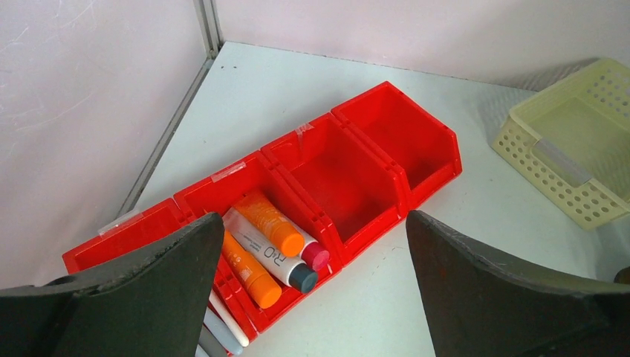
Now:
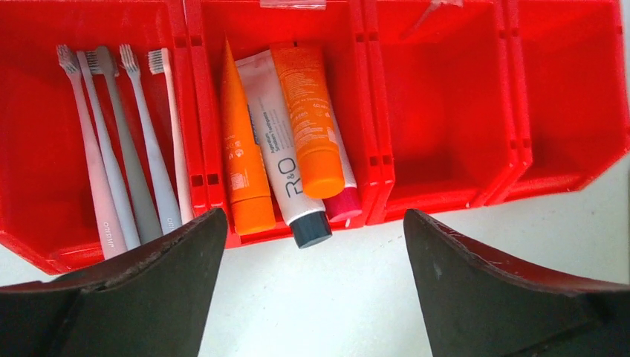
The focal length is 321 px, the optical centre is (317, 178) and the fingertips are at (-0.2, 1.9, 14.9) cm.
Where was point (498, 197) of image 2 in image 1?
[410, 201]
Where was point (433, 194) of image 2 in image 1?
[370, 222]
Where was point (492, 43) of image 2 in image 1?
[343, 133]
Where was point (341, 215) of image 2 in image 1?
[317, 260]
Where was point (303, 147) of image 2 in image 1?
[270, 233]
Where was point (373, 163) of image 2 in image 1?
[314, 220]
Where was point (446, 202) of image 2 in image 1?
[383, 222]
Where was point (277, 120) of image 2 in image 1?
[252, 234]
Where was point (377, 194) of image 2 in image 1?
[330, 236]
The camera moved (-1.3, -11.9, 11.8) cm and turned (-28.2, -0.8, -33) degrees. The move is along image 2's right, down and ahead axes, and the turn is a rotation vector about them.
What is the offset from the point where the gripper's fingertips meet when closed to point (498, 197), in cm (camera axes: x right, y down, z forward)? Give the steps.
Same point in image 1: (410, 201)
Lens distortion: small
Corrected for the turn = (410, 201) rotated by (28.2, 0.8, 33) degrees = (436, 98)
Parallax in y = 98 - 197 = -99 px
Pixels from centre = 98 - 178 = -80 px
Depth = (focal length × move down - pixels from centre × move ahead) / parallax = (321 × (-11.9) - (-80) × 11.8) / (-99) = (-3819.9 - (-944)) / (-99) = -2875.9 / (-99) = 29.0 cm
Right of the camera ≈ 16.5 cm
Down from the camera ≈ 1.7 cm
From the fingertips = (right, down, depth) - fingertips = (16.5, 1.7, 29.0) - (-0.2, 1.9, 14.9) = (16.7, -0.2, 14.1) cm
Is that point where the fingertips would close? no
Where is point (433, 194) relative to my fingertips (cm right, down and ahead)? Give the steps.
Same point in image 1: (370, 222)
Lens distortion: small
Corrected for the turn = (370, 222) rotated by (28.2, 0.8, 33) degrees = (389, 93)
Parallax in y = 93 - 194 = -101 px
Pixels from centre = 93 - 178 = -85 px
Depth = (focal length × move down - pixels from centre × move ahead) / parallax = (321 × (-11.9) - (-85) × 11.8) / (-101) = (-3819.9 - (-1003)) / (-101) = -2816.9 / (-101) = 27.9 cm
Right of the camera = (x - centre x) × depth / focal length = (433 - 317) × 27.9 / 321 = 10.1 cm
Down from the camera = (y - centre y) × depth / focal length = (194 - 178) × 27.9 / 321 = 1.4 cm
From the fingertips = (right, down, depth) - fingertips = (10.1, 1.4, 27.9) - (-0.2, 1.9, 14.9) = (10.3, -0.5, 13.0) cm
Is that point where the fingertips would close? no
